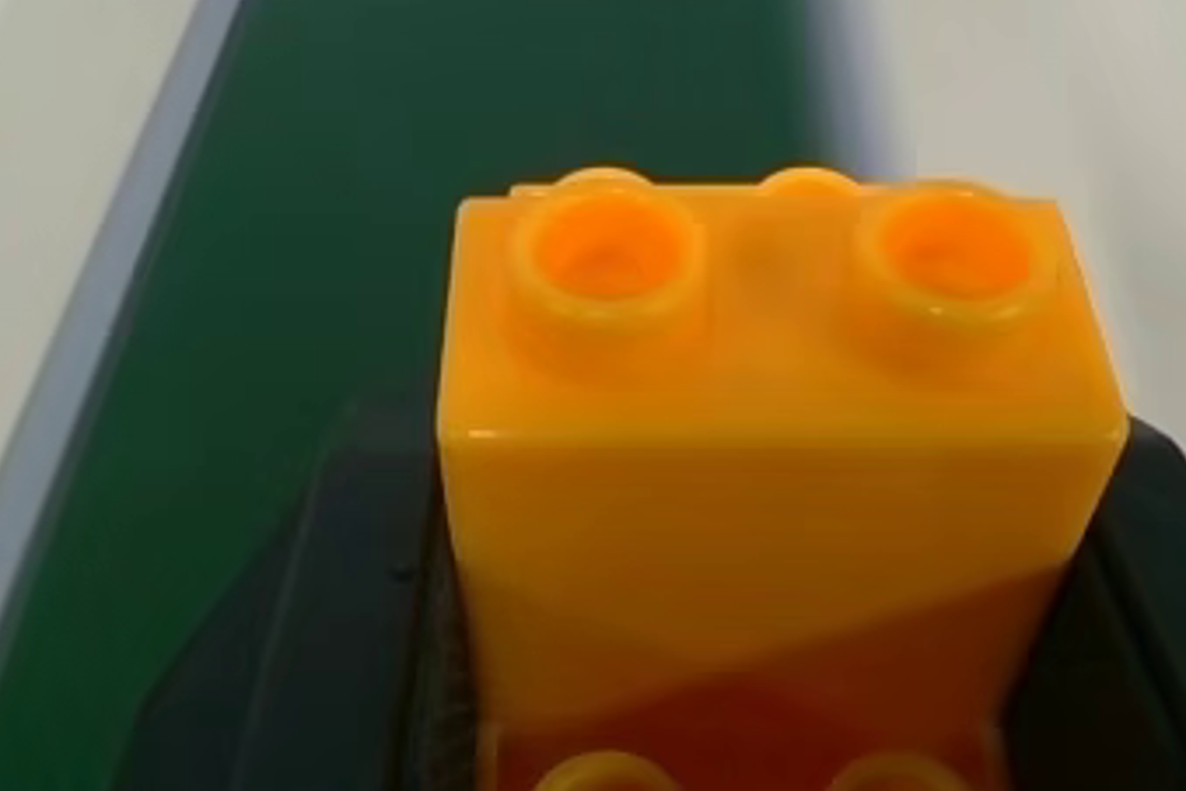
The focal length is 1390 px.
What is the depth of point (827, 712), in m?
0.080
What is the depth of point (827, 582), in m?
0.074
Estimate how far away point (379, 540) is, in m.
0.072
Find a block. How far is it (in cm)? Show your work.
Position in the image: (764, 495)
Edges: (463, 596), (1051, 596)
Span in pixels = 1051 - 463 = 588 px
Actual span ≈ 3.2 cm
Depth = focal length × actual span / span in pixels = 1390 × 3.2 / 588 = 7.6 cm
